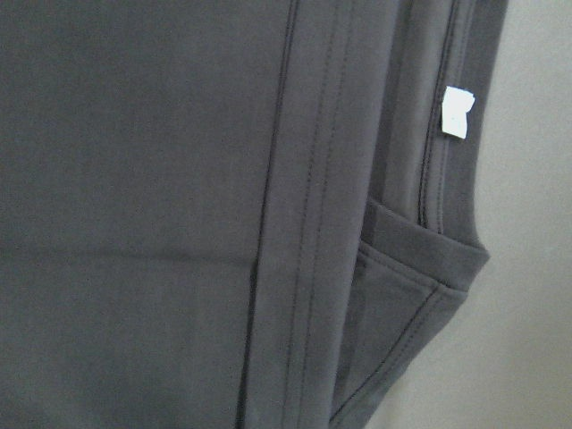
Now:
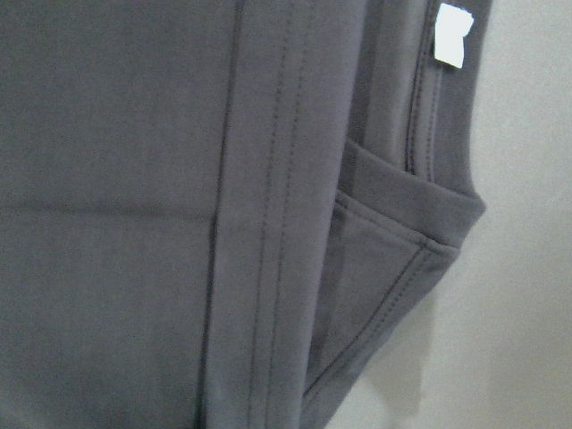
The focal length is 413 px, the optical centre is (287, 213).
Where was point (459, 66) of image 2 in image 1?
[463, 137]
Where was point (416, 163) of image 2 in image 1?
[427, 218]
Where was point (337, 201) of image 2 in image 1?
[360, 250]
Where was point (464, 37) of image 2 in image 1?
[467, 113]
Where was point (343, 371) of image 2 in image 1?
[365, 400]
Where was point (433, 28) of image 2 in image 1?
[440, 106]
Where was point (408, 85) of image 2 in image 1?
[420, 152]
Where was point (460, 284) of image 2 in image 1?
[469, 324]
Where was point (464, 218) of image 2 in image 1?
[470, 265]
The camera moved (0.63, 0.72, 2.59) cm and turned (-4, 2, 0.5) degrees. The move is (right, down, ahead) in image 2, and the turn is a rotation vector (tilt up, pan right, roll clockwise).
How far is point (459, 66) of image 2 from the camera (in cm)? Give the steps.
Same point in image 1: (463, 137)
Lens distortion: small
Without the rotation = (463, 137) rotated by (4, -2, -0.5) degrees = (448, 107)
Shift in y = 107 - 66 = 41 px
Pixels from centre = 107 - 213 = -106 px
Depth = (focal length * move down - pixels from centre * move ahead) / shift = (413 * 0.72 - (-106) * 2.59) / 41 = (297.36 - (-274.54)) / 41 = 571.9 / 41 = 13.9 cm
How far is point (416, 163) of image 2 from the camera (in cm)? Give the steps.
Same point in image 1: (427, 218)
Lens distortion: small
Without the rotation = (427, 218) rotated by (4, -2, -0.5) degrees = (411, 188)
Shift in y = 188 - 163 = 25 px
Pixels from centre = 188 - 213 = -25 px
Depth = (focal length * move down - pixels from centre * move ahead) / shift = (413 * 0.72 - (-25) * 2.59) / 25 = (297.36 - (-64.75)) / 25 = 362.11 / 25 = 14.5 cm
